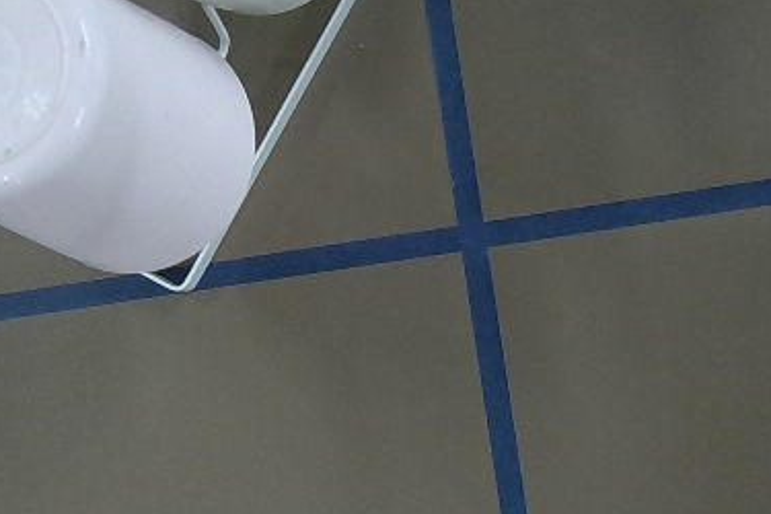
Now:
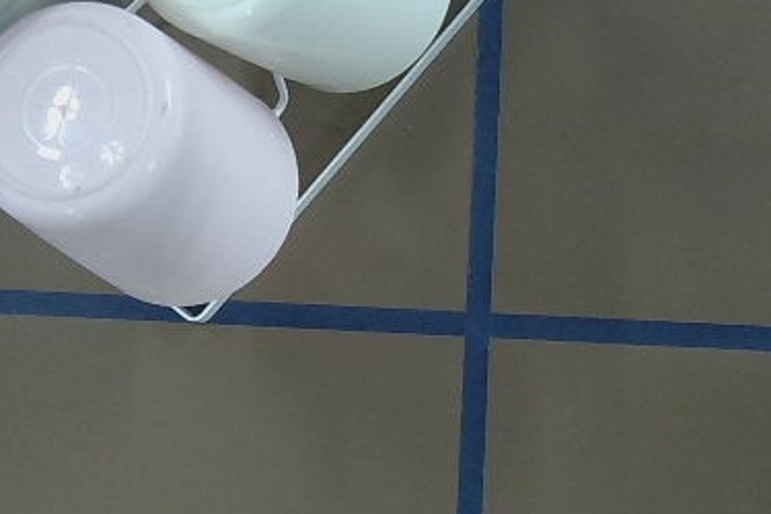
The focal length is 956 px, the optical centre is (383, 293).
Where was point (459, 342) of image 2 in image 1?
[457, 258]
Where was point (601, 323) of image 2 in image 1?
[600, 210]
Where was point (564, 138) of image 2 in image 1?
[525, 25]
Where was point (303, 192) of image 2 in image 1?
[264, 132]
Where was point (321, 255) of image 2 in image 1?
[297, 197]
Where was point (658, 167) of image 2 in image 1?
[629, 35]
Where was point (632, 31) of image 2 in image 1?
out of view
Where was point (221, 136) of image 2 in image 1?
[152, 70]
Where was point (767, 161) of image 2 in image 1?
[742, 6]
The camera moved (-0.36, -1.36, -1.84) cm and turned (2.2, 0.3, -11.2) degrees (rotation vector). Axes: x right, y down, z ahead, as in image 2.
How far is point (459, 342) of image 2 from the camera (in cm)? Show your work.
Same point in image 1: (457, 258)
Lens distortion: small
Corrected for the turn = (457, 258) rotated by (-2.2, -0.3, 11.2) degrees = (454, 309)
Disparity in y = 309 - 342 = -33 px
Pixels from centre = 309 - 293 = 16 px
Depth = (focal length * move down - pixels from centre * move ahead) / disparity = (956 * (-1.36) - 16 * (-1.84)) / (-33) = (-1300.16 - (-29.44)) / (-33) = -1270.72 / (-33) = 38.5 cm
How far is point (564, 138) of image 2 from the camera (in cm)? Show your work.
Same point in image 1: (525, 25)
Lens distortion: small
Corrected for the turn = (525, 25) rotated by (-2.2, -0.3, 11.2) degrees = (564, 96)
Disparity in y = 96 - 138 = -42 px
Pixels from centre = 96 - 293 = -197 px
Depth = (focal length * move down - pixels from centre * move ahead) / disparity = (956 * (-1.36) - (-197) * (-1.84)) / (-42) = (-1300.16 - 362.48) / (-42) = -1662.64 / (-42) = 39.6 cm
